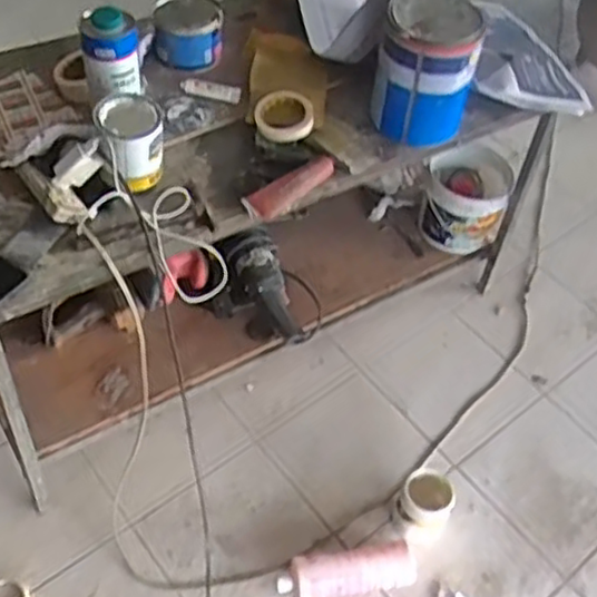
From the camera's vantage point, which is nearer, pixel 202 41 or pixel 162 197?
pixel 162 197

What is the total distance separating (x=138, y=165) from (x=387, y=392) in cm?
89.3

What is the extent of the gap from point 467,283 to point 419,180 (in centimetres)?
31.4

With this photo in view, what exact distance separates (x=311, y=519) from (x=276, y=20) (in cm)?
107.1

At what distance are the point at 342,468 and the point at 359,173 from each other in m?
0.671

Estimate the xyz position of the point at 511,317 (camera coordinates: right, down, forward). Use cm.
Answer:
(57.2, 5.2, 207.4)

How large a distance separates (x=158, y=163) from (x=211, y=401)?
63.2cm

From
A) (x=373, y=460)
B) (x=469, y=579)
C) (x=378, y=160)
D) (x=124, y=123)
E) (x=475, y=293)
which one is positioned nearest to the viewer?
(x=124, y=123)

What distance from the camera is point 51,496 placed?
1579mm

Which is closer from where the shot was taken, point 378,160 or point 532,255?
point 378,160

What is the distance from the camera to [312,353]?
1.906 metres

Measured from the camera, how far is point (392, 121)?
4.727 feet

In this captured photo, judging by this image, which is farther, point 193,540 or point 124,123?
point 193,540

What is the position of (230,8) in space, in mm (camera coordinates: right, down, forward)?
(-150, -637, 1693)

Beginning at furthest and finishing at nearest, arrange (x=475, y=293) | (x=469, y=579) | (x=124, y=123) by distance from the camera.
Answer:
(x=475, y=293), (x=469, y=579), (x=124, y=123)

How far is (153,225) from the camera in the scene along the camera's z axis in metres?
1.206

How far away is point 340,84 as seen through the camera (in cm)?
163.4

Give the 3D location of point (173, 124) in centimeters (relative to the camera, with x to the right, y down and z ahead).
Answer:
(-23.1, -32.1, 142.8)

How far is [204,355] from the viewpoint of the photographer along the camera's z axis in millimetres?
1751

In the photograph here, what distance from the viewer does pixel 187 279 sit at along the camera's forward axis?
1731 mm

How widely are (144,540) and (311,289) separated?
2.159 ft

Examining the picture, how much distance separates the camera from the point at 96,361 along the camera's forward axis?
5.358 ft

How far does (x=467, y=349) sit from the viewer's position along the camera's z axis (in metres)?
1.976
